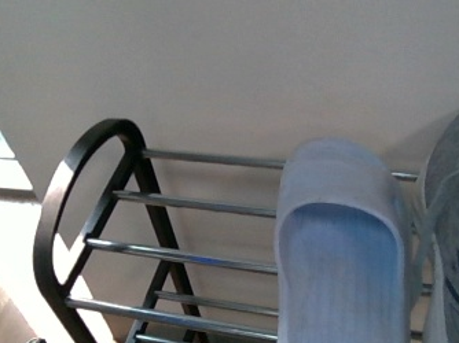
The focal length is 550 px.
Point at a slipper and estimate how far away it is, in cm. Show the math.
Location: (341, 240)
Edge pixels: (279, 285), (404, 285)
Apparent span = 404 - 279 = 125 px
Real span: about 8.5 cm
Distance = focal length * real span / apparent span = 550 * 8.5 / 125 = 37.4 cm
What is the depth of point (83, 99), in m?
0.550
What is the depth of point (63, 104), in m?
0.564
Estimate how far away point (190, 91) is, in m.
0.507
